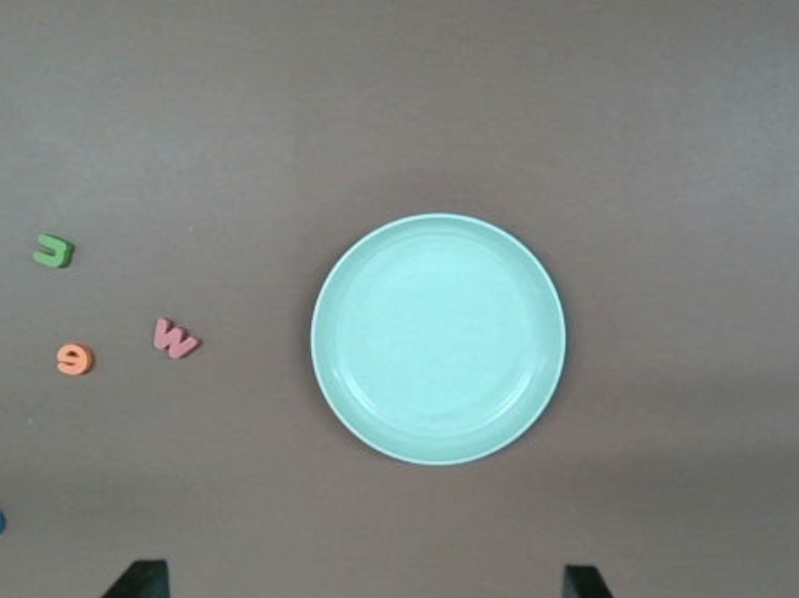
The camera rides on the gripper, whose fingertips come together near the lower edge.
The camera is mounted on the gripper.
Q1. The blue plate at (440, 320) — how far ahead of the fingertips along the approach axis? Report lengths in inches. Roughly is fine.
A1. 15

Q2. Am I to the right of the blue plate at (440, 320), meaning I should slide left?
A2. no

